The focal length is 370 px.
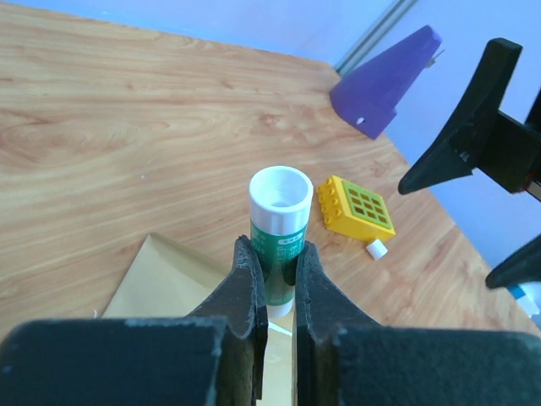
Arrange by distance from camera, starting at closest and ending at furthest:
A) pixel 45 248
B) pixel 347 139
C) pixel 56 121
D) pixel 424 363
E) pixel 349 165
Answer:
pixel 424 363 < pixel 45 248 < pixel 56 121 < pixel 349 165 < pixel 347 139

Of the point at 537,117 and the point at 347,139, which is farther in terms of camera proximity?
the point at 347,139

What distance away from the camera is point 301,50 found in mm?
715

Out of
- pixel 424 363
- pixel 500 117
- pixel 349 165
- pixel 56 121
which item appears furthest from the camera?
pixel 349 165

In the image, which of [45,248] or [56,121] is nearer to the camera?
[45,248]

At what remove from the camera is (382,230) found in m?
0.45

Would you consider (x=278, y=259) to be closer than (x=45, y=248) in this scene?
Yes

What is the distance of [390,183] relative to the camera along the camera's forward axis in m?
0.64

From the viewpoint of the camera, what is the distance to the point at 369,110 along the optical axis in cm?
66.0

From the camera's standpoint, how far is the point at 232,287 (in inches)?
3.73

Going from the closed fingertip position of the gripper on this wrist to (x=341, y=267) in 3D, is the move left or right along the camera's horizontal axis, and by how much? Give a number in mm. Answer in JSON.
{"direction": "right", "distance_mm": 76}

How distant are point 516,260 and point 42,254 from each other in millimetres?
284

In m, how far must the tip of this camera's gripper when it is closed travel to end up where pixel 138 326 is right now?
0.12

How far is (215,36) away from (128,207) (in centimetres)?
35.3

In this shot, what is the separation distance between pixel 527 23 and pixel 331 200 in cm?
56.0

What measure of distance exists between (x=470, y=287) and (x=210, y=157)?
1.603 ft

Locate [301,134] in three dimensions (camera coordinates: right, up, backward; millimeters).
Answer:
(46, 102, -538)

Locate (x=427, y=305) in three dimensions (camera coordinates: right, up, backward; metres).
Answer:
(0.210, -0.138, -0.478)

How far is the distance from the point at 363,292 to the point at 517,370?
1.309ft

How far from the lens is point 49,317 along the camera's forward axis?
216 millimetres

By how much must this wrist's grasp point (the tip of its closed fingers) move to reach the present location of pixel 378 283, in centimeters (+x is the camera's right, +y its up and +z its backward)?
(12.6, -7.9, -28.8)

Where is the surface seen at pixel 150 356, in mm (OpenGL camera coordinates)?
(-10, -13, -32)

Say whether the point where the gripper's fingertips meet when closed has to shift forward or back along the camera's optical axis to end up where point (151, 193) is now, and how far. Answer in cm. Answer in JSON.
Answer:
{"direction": "forward", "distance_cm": 16.3}

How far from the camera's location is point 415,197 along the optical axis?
673 millimetres

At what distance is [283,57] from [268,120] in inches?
8.89

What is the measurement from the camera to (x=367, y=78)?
0.65m

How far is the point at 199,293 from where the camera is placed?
0.28 metres
